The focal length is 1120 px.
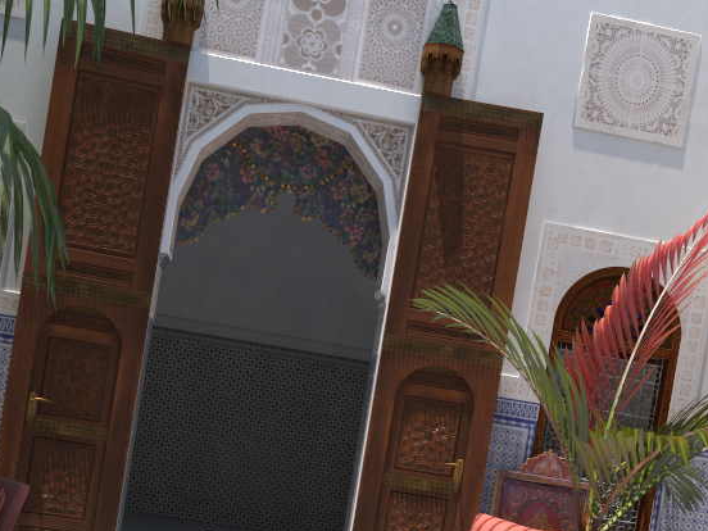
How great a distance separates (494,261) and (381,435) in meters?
0.98

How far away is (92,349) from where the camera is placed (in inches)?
202

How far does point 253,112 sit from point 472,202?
1.10 m

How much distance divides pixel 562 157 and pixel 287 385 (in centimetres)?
319

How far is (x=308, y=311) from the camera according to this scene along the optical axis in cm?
810

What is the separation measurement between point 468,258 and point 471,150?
50 centimetres

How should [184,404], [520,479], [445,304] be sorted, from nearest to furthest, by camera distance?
[445,304]
[520,479]
[184,404]

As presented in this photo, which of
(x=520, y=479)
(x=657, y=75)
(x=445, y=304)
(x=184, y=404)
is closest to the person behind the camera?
(x=445, y=304)

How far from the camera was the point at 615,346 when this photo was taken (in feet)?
15.0

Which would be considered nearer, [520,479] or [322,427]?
[520,479]

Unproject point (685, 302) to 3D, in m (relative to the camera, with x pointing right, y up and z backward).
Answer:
(1.62, -0.18, -5.53)

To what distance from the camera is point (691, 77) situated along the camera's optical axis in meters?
5.66

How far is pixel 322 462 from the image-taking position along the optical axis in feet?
26.2

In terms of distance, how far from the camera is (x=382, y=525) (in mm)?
5170

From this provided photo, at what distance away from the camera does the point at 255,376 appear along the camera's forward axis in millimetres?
8009

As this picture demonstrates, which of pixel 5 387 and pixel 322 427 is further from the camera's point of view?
pixel 322 427

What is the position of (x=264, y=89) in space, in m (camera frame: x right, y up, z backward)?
(-0.41, 0.80, -5.41)

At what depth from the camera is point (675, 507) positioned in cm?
540

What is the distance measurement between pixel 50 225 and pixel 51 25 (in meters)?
1.47

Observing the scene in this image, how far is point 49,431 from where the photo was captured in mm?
5039

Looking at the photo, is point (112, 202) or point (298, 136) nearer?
point (112, 202)

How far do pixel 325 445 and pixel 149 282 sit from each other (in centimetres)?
315

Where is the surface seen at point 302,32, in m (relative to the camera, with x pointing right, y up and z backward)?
(-0.24, 1.06, -5.48)
